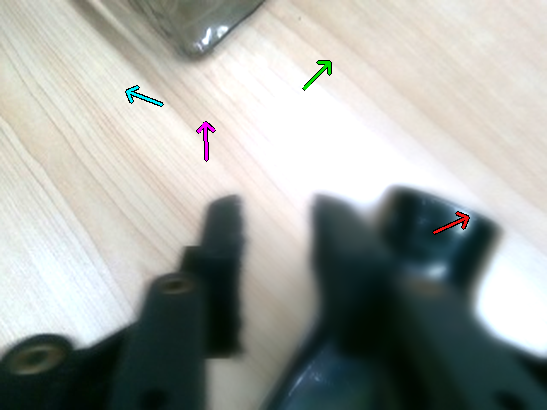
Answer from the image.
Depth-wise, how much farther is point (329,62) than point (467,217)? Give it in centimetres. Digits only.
8.0
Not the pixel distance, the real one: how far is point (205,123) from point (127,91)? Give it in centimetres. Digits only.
4.5
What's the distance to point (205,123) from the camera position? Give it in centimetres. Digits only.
16.8
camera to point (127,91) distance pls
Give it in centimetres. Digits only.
17.6
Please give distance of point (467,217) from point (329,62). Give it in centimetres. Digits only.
10.6
